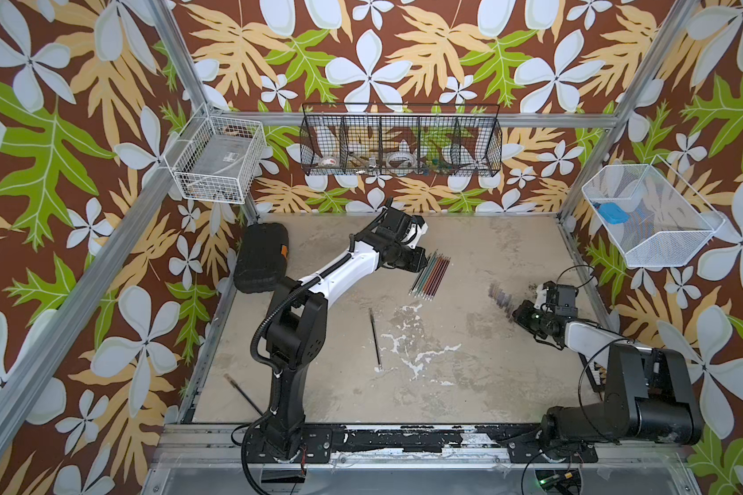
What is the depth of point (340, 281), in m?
0.572
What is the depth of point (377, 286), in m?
1.037
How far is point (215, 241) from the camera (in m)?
1.001
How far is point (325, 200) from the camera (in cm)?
122.6
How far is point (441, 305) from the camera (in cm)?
99.5
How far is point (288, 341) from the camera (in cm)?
52.8
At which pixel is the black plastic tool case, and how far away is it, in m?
(262, 260), 1.019 m
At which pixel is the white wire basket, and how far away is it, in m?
(209, 171), 0.830 m
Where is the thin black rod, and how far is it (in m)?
(235, 385), 0.841 m
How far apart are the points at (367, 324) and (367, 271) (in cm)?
35.1
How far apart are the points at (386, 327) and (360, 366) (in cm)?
13.0
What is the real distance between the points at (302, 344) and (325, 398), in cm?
38.7
